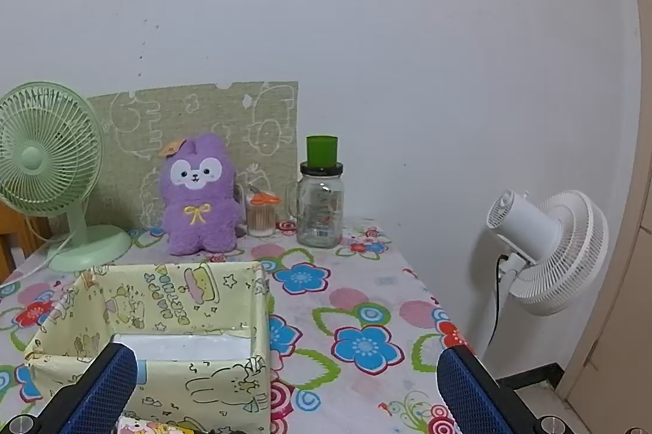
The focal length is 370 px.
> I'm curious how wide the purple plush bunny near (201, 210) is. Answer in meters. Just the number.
0.126
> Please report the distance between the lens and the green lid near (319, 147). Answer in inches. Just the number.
22.5
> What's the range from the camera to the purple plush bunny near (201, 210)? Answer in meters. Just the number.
0.594
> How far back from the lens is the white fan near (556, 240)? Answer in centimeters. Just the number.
59.9
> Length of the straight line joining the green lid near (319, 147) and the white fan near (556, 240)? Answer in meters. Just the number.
0.523
